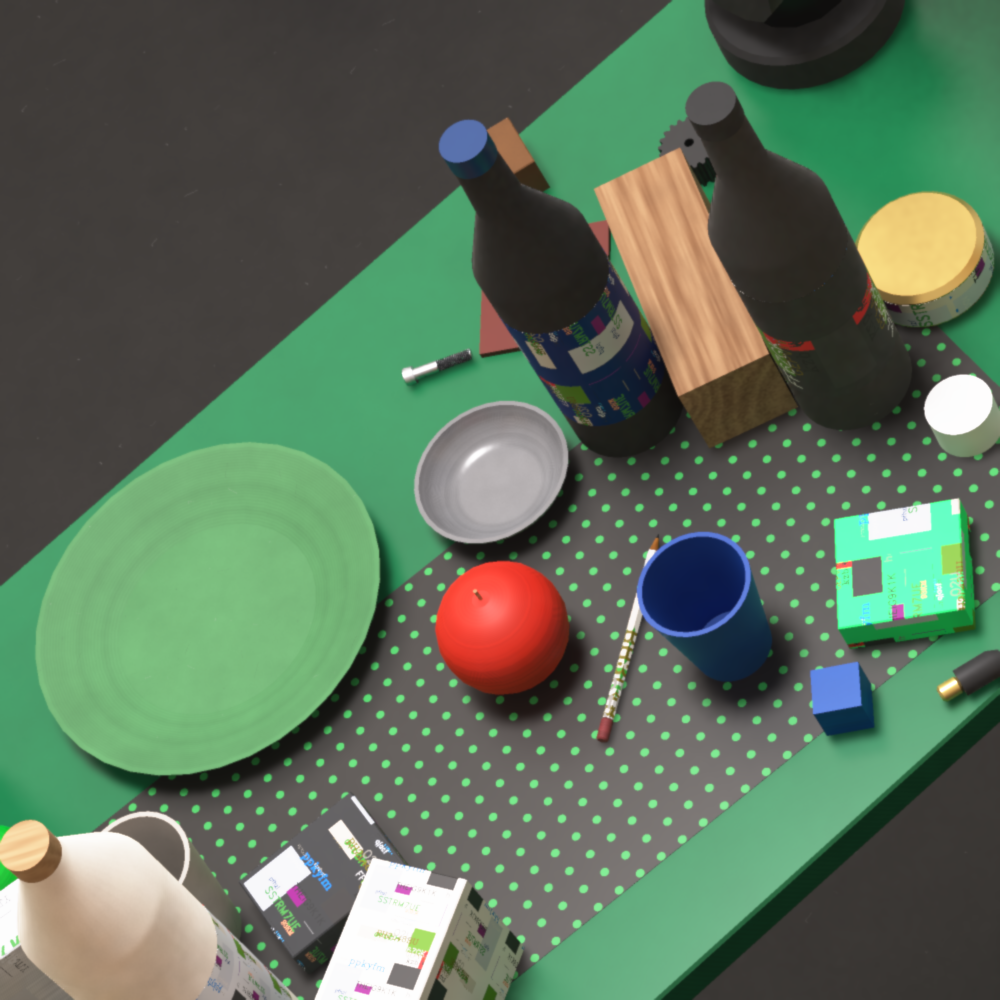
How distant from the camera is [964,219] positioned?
2.298 meters

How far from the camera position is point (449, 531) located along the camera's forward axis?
2340 millimetres

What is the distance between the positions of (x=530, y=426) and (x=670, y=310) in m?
0.128

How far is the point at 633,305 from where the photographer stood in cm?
227.1

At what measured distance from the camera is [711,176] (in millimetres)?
2424

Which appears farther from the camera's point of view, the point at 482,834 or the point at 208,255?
the point at 208,255

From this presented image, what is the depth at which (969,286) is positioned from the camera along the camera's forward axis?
7.503 feet

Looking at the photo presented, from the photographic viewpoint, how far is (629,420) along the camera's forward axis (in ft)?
7.577

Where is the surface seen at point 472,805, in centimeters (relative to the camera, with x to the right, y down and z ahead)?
(-1.7, 18.8, 225.2)

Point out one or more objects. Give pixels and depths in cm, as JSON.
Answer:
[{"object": "block", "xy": [842, 699], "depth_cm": 216.3}, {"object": "cup", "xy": [706, 604], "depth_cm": 224.3}]

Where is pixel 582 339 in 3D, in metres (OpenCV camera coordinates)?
(0.050, -0.098, 2.233)

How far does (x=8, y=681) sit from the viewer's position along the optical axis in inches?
95.60

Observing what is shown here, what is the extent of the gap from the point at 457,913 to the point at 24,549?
1627mm

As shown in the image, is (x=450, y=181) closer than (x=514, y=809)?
No

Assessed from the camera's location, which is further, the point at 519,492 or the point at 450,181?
the point at 450,181

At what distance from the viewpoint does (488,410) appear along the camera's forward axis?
2.374 meters

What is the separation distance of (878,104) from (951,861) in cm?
92.3

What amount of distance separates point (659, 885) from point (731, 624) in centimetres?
16.2
